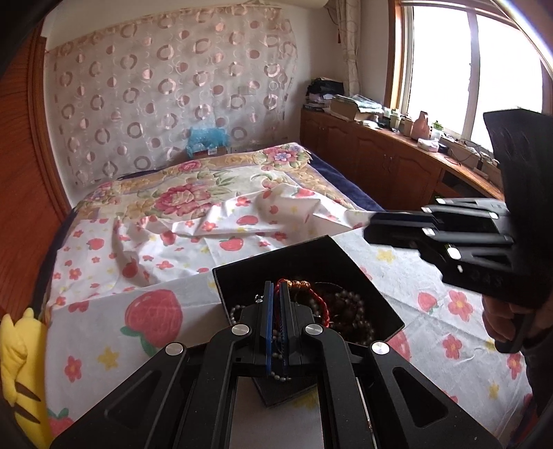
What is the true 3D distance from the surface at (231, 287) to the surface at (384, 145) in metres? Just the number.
1.5
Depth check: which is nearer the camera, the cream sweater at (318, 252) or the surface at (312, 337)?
Cream sweater not found
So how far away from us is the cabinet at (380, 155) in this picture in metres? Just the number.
1.3
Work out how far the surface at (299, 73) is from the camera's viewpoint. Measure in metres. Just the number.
1.6
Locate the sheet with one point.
(138, 276)
